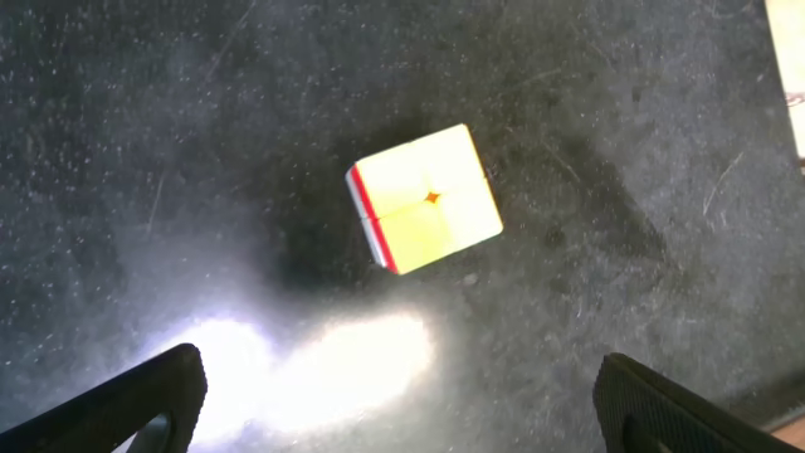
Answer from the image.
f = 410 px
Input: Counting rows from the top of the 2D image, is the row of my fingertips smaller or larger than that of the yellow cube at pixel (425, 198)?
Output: larger
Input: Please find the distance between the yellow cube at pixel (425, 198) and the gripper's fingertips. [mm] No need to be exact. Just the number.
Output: 85
